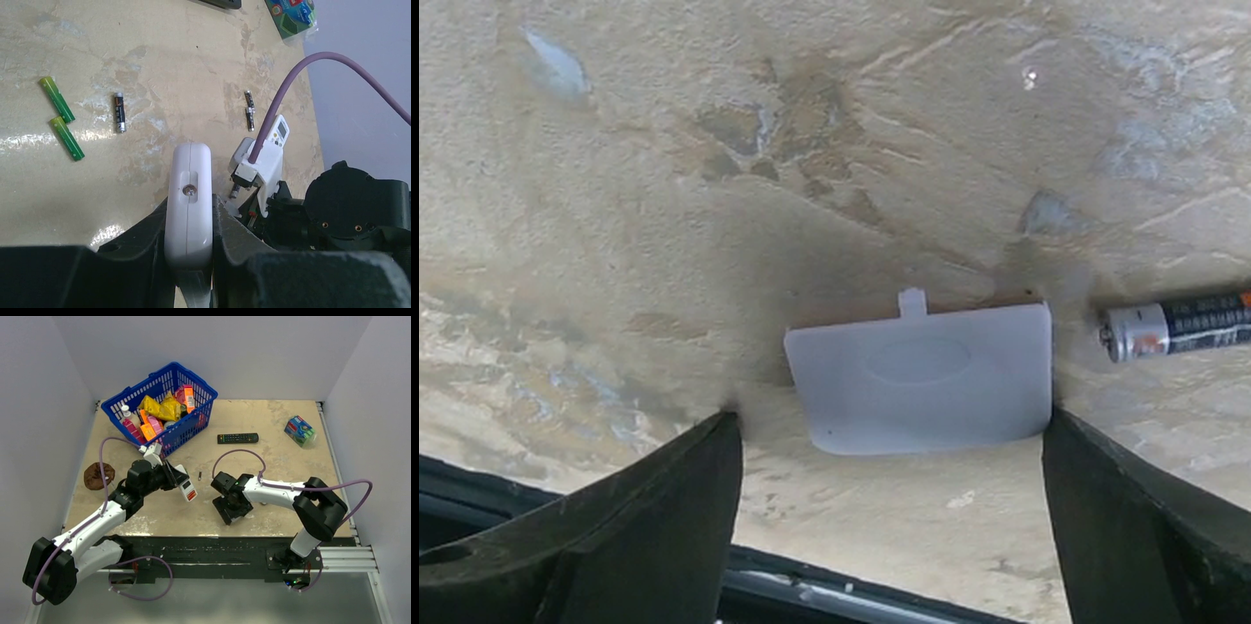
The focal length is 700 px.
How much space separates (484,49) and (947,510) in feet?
0.439

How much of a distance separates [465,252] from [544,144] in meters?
0.029

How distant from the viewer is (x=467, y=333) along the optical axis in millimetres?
138

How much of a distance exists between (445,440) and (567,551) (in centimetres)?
10.2

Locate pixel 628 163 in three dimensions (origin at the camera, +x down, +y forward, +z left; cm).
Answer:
(-2.3, 11.1, 3.2)

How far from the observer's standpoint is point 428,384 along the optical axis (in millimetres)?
148

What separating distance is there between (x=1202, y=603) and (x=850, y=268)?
0.246 feet

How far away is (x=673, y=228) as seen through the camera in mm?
119

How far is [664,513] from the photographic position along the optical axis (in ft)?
0.342

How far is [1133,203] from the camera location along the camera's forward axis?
0.357ft

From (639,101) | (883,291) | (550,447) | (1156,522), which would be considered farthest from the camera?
(550,447)

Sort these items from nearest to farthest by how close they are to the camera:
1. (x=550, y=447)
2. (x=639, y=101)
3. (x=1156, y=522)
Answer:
(x=1156, y=522) < (x=639, y=101) < (x=550, y=447)

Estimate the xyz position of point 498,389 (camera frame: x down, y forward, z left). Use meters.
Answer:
(0.016, 0.149, 0.069)

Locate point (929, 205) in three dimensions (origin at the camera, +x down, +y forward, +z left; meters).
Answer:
(-0.017, 0.112, -0.015)

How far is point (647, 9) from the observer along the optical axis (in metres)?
0.095

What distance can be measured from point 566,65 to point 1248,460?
0.157 meters

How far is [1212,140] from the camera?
0.100m

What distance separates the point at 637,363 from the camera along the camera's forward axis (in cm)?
14.1

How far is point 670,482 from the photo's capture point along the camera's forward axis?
10.7cm

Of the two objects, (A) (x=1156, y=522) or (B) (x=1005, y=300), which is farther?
(B) (x=1005, y=300)

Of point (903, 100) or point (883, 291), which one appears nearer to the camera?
point (903, 100)

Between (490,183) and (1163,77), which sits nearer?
(1163,77)
